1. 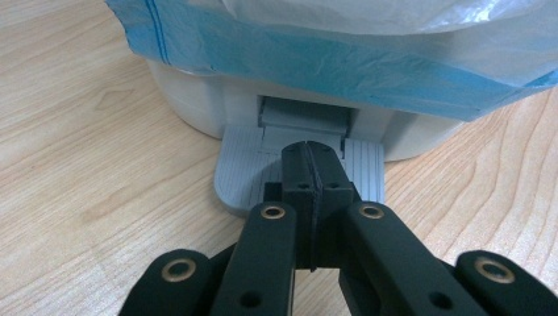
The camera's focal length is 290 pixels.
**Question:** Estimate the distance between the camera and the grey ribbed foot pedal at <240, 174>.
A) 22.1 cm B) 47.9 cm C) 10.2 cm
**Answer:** C)

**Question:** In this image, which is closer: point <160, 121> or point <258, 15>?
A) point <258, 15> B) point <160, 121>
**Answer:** A)

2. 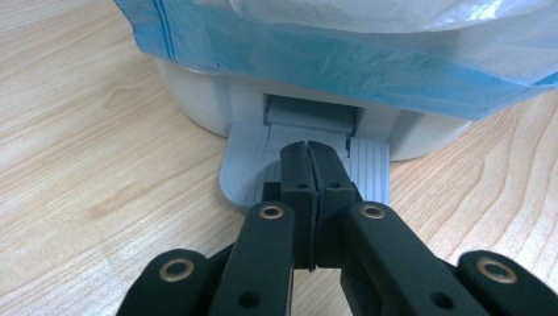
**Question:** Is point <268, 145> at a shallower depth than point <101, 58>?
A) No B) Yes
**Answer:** B)

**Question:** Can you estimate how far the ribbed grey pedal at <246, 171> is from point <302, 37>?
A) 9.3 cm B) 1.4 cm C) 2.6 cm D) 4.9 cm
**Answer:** D)

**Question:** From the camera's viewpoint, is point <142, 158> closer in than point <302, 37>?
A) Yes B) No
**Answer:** B)

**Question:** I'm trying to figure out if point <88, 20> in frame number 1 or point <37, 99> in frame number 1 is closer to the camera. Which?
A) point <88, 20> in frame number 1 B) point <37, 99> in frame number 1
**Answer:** B)

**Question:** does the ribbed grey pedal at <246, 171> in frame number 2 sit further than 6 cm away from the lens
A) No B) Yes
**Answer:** B)

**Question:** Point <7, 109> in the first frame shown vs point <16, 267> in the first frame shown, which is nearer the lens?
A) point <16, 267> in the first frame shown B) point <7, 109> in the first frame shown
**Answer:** A)

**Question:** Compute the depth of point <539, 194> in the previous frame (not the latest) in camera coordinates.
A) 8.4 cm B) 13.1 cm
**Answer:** B)

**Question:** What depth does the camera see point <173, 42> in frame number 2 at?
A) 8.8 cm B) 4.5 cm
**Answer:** A)

